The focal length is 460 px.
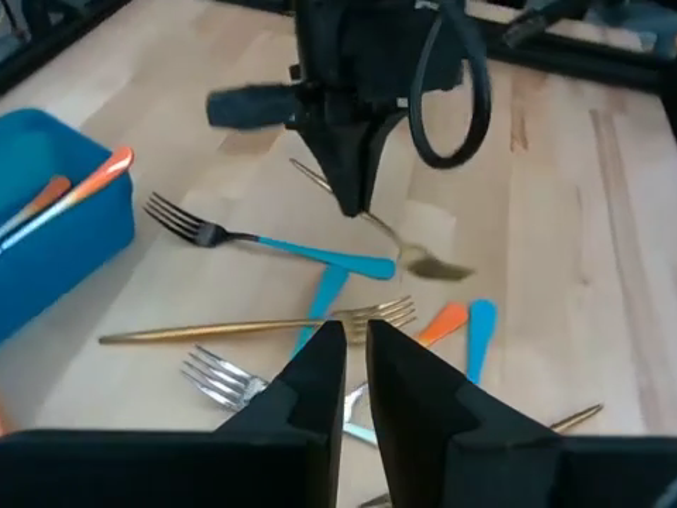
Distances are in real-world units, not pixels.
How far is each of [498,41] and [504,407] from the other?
64.3 cm

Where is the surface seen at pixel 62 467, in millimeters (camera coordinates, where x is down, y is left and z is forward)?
(17, 21, 34)

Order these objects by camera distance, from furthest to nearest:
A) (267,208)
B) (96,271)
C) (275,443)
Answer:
(267,208)
(96,271)
(275,443)

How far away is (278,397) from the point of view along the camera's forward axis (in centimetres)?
6.7

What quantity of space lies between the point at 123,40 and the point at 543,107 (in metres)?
0.515

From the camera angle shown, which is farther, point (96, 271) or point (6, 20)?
point (6, 20)

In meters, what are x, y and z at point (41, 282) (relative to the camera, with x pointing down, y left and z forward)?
(0.019, 0.199, 0.292)

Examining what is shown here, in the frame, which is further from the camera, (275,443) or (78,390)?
(78,390)

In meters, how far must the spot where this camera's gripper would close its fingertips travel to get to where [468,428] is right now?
0.052

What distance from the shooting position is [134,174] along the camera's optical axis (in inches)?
15.95

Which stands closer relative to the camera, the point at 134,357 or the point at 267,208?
the point at 134,357

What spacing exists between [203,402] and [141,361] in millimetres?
52

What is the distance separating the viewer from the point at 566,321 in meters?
0.360

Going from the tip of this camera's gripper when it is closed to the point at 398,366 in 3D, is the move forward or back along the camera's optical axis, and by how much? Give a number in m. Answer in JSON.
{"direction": "back", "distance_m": 0.029}

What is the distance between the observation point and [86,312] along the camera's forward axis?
1.025 feet

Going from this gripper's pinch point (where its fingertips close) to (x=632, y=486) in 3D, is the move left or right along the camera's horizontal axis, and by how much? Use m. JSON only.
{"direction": "right", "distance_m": 0.020}

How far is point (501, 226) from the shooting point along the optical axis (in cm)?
41.8

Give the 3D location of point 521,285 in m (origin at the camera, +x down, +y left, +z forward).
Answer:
(0.026, -0.147, 0.377)

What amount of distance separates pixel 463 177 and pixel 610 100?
27.3 centimetres

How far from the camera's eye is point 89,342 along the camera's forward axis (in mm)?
299

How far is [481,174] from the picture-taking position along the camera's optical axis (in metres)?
0.462

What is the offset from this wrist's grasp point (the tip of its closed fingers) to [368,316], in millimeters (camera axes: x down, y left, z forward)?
(26, -19, 228)

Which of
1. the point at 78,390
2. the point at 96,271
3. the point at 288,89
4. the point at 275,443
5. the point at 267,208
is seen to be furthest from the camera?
the point at 267,208

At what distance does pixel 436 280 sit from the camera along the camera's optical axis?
1.213ft

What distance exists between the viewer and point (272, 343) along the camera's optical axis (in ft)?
1.037

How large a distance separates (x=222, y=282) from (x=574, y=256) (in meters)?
0.300

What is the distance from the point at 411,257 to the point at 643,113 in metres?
0.402
